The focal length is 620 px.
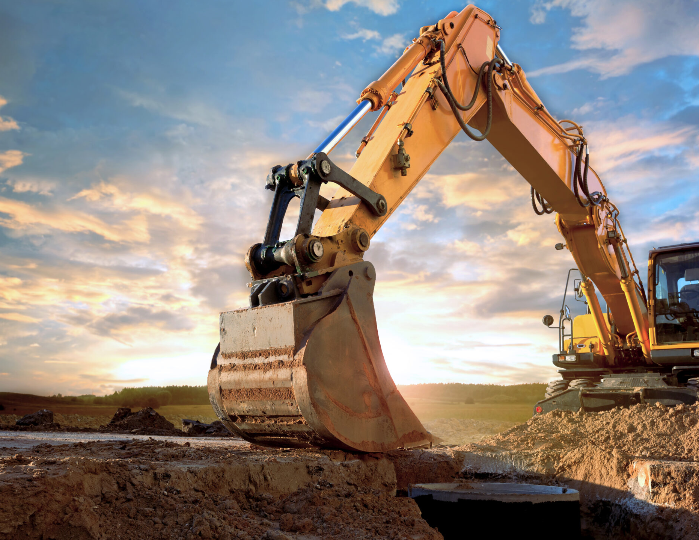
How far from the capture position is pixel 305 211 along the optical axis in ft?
16.0

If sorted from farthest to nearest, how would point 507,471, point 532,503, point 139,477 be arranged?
point 507,471 → point 532,503 → point 139,477

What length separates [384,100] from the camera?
608cm

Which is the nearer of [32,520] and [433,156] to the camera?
[32,520]

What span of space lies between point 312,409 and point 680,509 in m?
3.63

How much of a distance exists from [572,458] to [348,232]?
14.4ft

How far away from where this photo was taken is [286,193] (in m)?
5.11

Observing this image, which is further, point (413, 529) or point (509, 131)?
point (509, 131)

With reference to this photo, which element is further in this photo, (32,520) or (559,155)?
(559,155)

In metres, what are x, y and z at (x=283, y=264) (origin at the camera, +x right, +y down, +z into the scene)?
(-0.52, -0.05, 4.91)

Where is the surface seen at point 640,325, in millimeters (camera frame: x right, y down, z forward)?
(4715, 900, 9881)

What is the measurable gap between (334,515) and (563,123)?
22.8 feet

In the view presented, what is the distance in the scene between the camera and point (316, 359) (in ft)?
14.5

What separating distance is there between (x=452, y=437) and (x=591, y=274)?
14.7 ft

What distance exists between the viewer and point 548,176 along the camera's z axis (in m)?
8.45

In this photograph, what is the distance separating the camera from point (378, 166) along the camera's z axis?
548 cm

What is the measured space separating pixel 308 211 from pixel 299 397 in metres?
1.45

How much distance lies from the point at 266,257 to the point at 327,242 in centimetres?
49

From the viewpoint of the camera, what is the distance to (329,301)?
471 cm

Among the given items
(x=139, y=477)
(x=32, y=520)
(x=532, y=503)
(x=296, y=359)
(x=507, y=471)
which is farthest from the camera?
(x=507, y=471)

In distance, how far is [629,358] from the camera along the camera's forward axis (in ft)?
34.5

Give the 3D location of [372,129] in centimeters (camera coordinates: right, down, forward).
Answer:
(23, -137, 603)

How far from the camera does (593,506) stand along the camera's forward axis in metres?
6.67
